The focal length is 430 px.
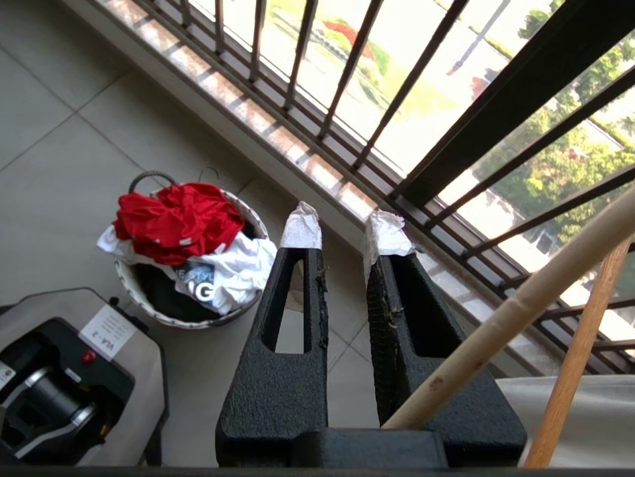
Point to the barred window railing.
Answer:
(344, 85)

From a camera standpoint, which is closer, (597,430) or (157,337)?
(597,430)

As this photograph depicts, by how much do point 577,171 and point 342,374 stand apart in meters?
0.880

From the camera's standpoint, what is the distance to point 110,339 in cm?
102.5

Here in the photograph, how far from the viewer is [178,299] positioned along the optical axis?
1.020 meters

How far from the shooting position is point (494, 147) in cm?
85.6

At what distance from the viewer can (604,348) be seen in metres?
1.104

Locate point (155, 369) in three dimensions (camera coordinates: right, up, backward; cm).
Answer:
(-39.5, -31.8, -102.6)

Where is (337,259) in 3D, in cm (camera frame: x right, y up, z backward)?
(6.4, -6.9, -142.5)

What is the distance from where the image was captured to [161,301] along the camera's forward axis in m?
1.016

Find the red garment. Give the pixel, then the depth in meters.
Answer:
(179, 219), 0.956 meters

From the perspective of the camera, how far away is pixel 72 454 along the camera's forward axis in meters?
1.001

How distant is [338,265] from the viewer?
4.676ft

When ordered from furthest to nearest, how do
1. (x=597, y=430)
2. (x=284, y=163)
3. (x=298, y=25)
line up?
(x=284, y=163) > (x=298, y=25) > (x=597, y=430)

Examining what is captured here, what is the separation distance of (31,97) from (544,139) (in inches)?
62.33

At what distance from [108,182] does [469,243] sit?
1151mm

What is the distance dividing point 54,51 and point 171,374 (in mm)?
1216

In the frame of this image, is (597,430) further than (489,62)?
No

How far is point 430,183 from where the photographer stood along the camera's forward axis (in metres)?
1.089

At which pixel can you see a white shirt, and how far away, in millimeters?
(231, 265), 1022 millimeters
